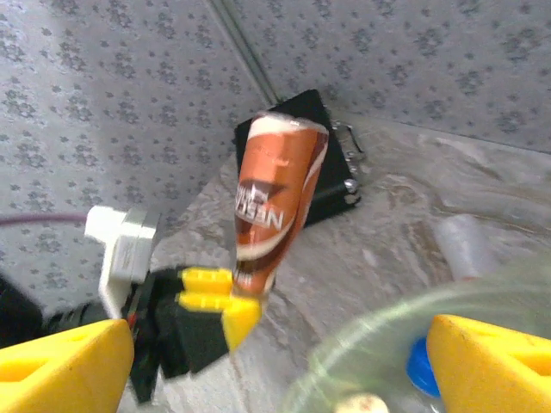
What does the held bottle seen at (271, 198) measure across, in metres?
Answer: 0.056 m.
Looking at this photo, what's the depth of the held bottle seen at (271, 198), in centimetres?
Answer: 23.7 cm.
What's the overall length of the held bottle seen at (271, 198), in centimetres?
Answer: 13.9 cm.
